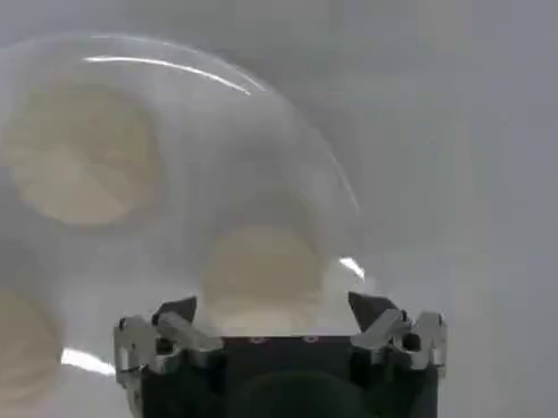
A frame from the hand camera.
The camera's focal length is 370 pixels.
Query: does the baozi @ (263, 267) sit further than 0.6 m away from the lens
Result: No.
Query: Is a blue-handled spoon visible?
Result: No.
